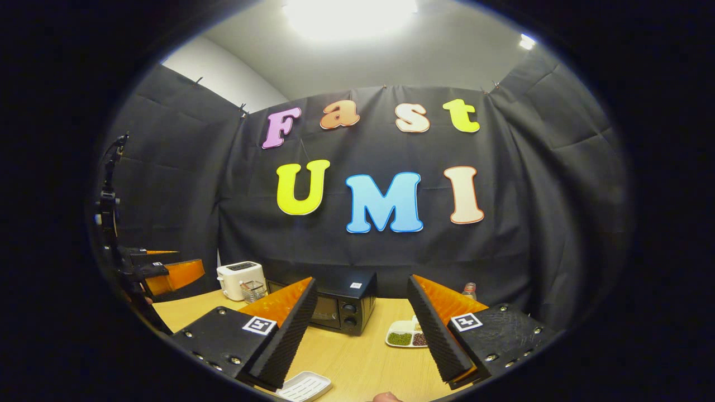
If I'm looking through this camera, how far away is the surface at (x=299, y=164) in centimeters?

91.1 cm

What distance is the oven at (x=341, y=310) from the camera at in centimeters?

40.0 cm

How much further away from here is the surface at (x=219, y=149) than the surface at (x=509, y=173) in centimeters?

30.5 cm

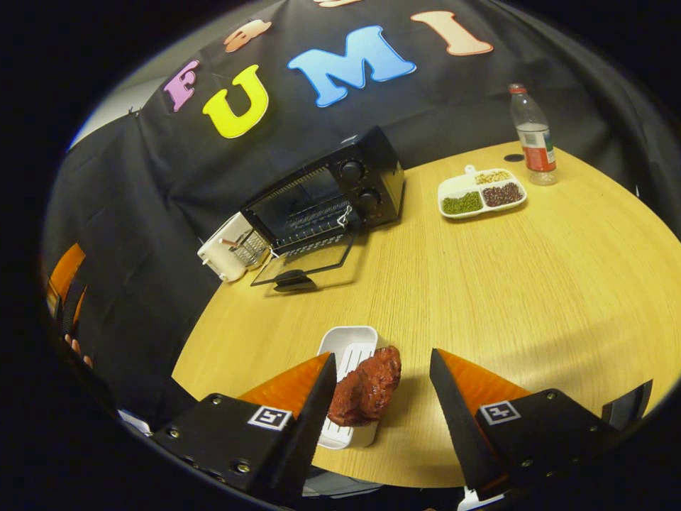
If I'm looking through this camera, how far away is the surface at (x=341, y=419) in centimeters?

12.5 cm

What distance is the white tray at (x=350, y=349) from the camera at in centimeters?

25.0 cm

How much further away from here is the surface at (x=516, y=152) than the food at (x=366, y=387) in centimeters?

22.7 cm

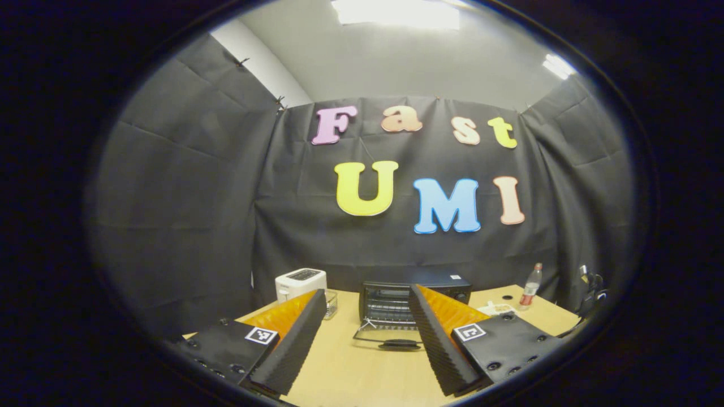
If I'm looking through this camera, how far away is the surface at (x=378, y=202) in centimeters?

93.4 cm

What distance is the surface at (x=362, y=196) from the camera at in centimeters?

97.0 cm

